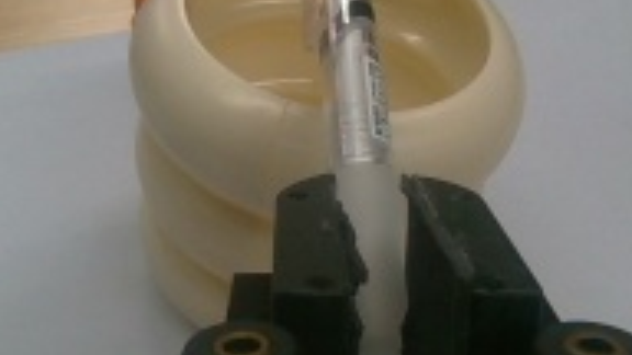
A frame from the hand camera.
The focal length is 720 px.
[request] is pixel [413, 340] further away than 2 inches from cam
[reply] yes
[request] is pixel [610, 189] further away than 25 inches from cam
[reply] no
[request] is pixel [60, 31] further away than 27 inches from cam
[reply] no
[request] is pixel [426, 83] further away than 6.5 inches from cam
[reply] yes
